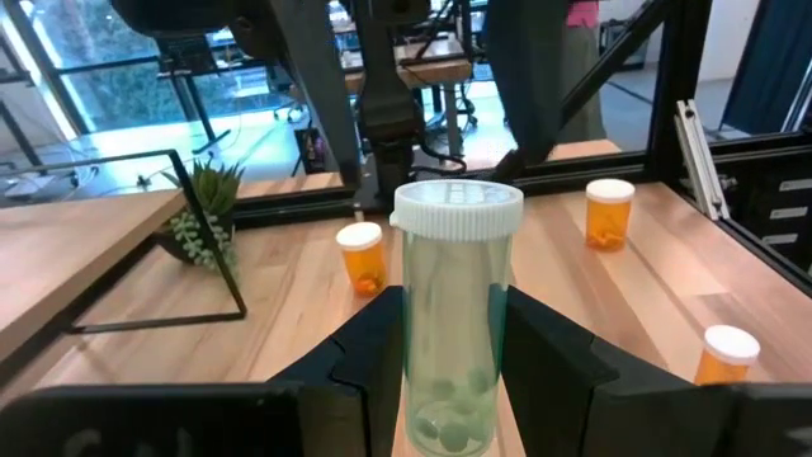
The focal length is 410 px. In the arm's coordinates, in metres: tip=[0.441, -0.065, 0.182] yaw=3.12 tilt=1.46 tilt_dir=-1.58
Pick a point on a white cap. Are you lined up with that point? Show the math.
White cap: pixel (458, 213)
Spot straight below the gripper: below the picture
Offset right in the picture: about 0.002 m
Offset up in the picture: about -0.021 m, after correcting for the viewing angle (in raw pixels, the point is above the landing spot)
Picture right, in the arm's axes = (cos(yaw), sin(yaw)) = (cos(3.12), sin(3.12)) = (-1.000, 0.022)
Picture up, in the arm's axes = (-sin(yaw), cos(yaw)) = (-0.022, -1.000)
Move = offset right * picture right + offset up * picture up = 0.002 * (-1.000, 0.022) + (-0.021) * (-0.022, -1.000) = (-0.002, 0.021) m
Goal = tip + move = (0.441, -0.065) + (-0.002, 0.021) = (0.439, -0.044) m
Length of the move = sqrt((-0.002)^2 + 0.021^2) = 0.021 m
Lined up (within 0.02 m)? 0.021 >= 0.02, so no
